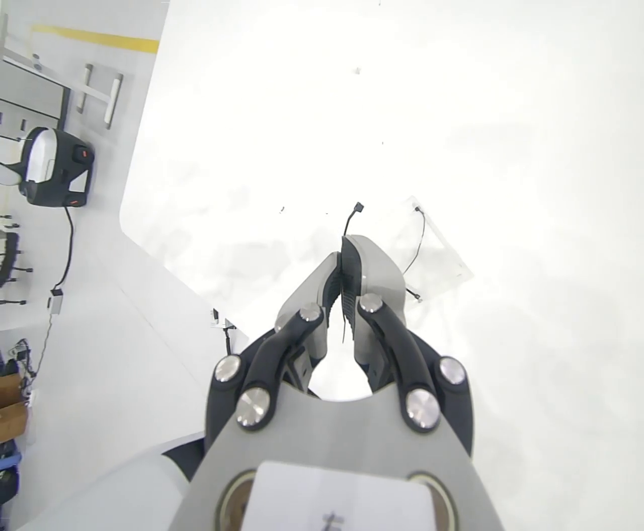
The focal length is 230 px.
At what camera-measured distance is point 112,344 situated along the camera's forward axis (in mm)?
1902

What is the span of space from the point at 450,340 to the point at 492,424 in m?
0.08

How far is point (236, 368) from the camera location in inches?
2.74

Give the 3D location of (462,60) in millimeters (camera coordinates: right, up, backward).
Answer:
(126, 196, -233)

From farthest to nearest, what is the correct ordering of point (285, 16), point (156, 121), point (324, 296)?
point (156, 121), point (285, 16), point (324, 296)

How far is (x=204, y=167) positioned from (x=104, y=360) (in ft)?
8.56

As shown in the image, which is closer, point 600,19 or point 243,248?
point 600,19

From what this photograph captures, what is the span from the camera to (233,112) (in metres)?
0.38

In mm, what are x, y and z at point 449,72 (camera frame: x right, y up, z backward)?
(115, 187, -239)

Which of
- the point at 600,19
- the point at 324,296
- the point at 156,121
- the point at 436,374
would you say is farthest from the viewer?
the point at 156,121

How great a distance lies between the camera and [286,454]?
2.05 inches

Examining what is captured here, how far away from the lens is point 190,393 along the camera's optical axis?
1.45 m

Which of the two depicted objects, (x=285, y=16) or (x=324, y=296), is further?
(x=285, y=16)

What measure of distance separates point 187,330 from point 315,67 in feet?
5.65

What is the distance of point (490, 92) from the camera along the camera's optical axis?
0.22 m

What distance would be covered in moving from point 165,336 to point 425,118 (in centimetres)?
204.3

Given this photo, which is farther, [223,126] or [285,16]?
[223,126]

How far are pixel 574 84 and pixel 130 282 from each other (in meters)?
2.53

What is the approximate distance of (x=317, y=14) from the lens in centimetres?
31.1

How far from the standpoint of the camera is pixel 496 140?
21.9cm

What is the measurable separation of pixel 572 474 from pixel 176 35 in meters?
0.86

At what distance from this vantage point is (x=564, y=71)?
0.648ft

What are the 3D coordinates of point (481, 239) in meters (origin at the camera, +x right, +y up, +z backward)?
(0.141, 0.009, -0.224)
